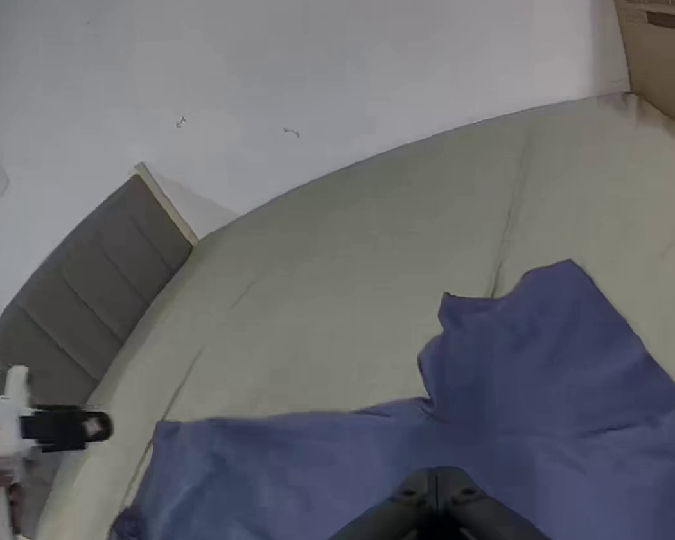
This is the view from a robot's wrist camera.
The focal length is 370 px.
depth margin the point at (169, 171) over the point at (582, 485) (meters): 1.088
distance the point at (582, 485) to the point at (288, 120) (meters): 1.085
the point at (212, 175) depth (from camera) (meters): 1.223
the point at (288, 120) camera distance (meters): 1.034
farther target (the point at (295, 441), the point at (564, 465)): point at (295, 441)
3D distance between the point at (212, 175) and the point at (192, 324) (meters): 0.652
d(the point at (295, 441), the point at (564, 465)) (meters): 0.255
